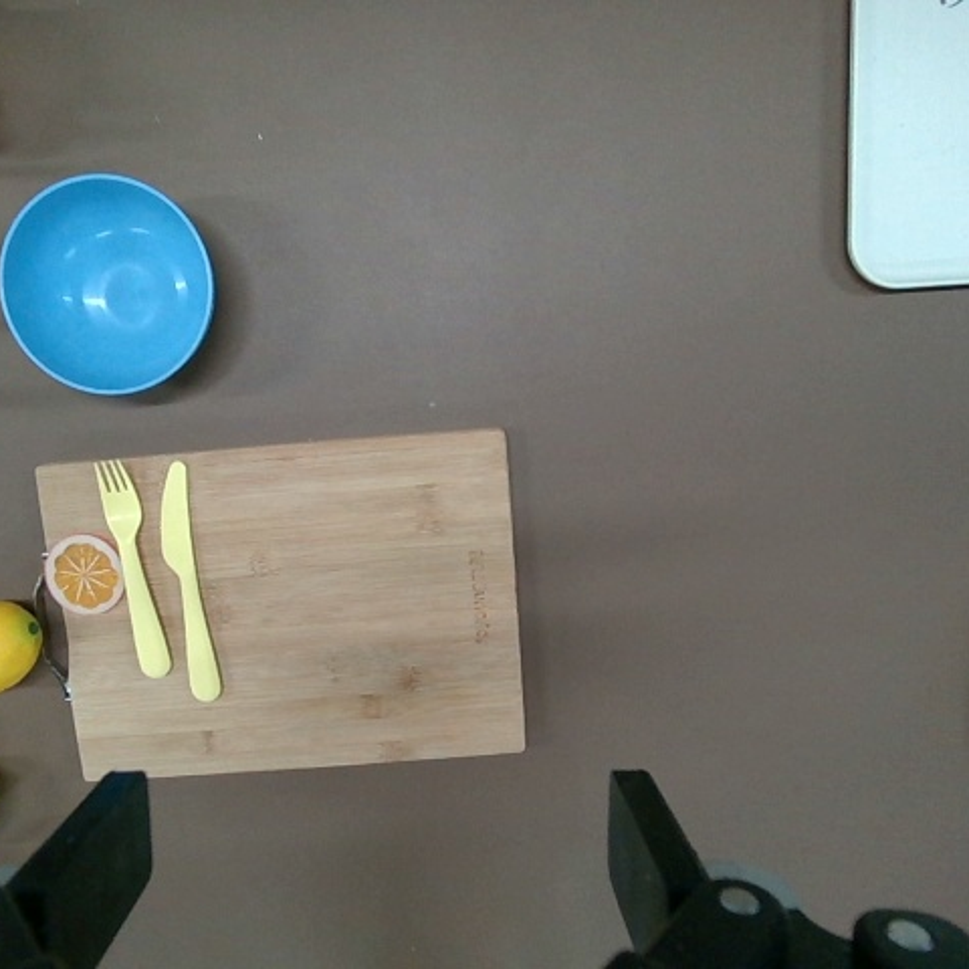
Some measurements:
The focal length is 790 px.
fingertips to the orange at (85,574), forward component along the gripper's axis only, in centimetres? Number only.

38.4

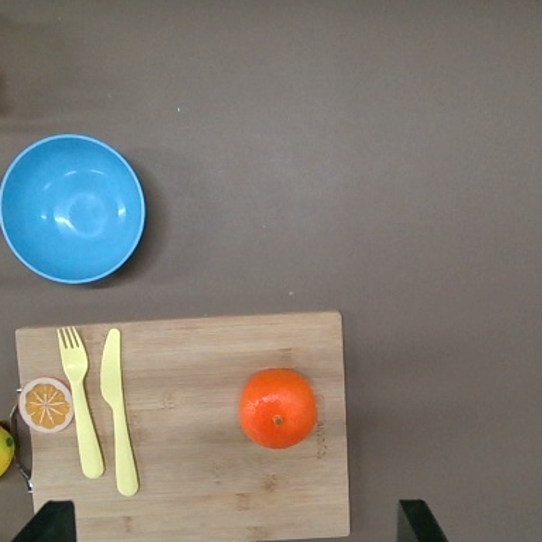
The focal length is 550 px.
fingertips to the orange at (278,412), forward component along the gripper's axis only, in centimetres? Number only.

32.7

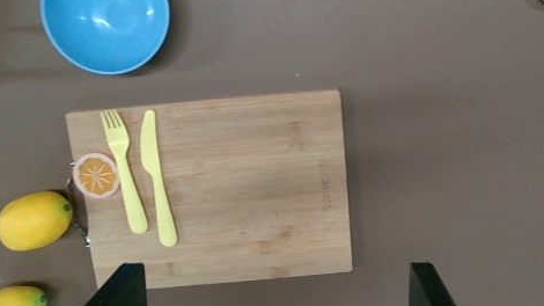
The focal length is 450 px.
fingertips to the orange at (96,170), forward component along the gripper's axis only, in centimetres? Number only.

37.3

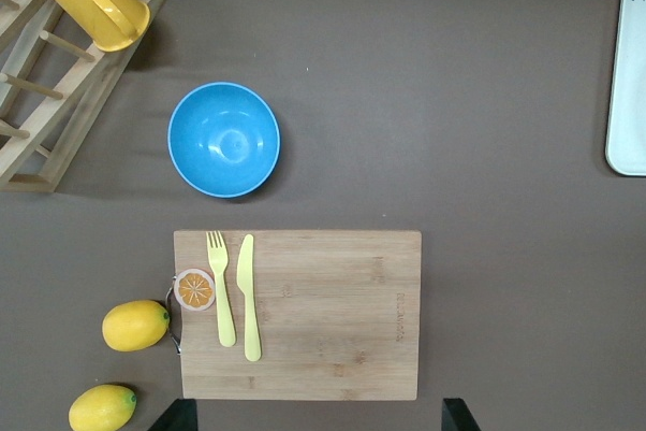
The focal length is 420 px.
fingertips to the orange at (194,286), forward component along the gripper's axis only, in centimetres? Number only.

39.0

